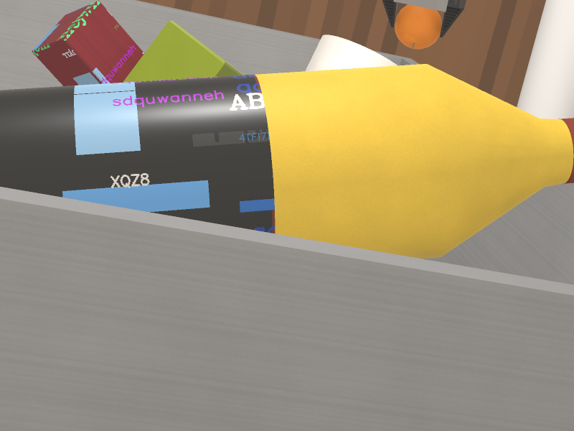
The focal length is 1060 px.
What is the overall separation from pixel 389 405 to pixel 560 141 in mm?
178

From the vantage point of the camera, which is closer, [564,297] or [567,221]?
[564,297]

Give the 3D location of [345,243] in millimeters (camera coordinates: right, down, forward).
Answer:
(25, 12, 447)

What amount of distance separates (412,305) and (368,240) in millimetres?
105

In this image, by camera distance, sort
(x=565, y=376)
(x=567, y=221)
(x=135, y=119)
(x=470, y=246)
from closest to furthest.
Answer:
(x=565, y=376)
(x=135, y=119)
(x=567, y=221)
(x=470, y=246)

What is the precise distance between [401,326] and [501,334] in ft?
0.115

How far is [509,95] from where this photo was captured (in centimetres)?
392.6

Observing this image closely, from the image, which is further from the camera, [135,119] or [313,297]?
[135,119]

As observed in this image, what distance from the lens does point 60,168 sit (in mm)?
417

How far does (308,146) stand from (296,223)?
0.032 metres

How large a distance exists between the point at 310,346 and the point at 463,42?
3591 mm

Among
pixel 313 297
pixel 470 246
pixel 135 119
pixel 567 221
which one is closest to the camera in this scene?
pixel 313 297

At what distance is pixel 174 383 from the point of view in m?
0.341

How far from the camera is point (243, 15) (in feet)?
11.831

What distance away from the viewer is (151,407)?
0.343 metres

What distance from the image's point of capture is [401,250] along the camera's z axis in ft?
1.503

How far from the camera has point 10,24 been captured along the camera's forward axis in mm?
868

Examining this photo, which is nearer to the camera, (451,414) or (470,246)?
(451,414)

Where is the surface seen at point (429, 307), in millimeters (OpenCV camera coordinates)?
(47, 30, 347)

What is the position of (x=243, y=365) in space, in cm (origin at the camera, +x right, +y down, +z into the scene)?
(-1.4, 4.9, 34.3)

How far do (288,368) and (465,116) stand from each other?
0.155 meters

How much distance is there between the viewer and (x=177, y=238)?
0.326 meters

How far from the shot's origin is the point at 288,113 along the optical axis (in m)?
0.435
